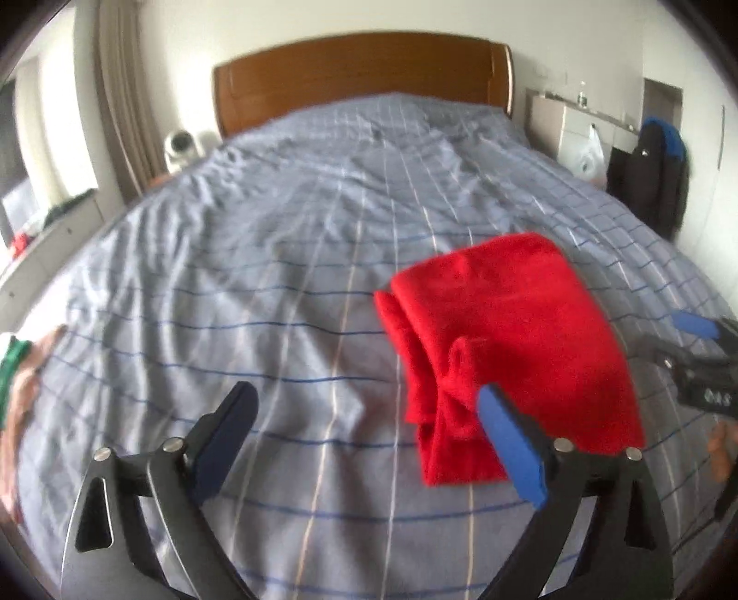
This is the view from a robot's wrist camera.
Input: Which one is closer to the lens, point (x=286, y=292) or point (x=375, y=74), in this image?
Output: point (x=286, y=292)
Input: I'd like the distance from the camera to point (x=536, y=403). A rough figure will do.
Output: 0.13 metres
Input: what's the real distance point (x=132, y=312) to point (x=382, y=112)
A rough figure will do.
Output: 1.17 metres
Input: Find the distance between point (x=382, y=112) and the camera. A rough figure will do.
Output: 1.02 metres
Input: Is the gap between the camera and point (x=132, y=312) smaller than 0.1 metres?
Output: no
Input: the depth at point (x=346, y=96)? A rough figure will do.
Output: 1.23 metres
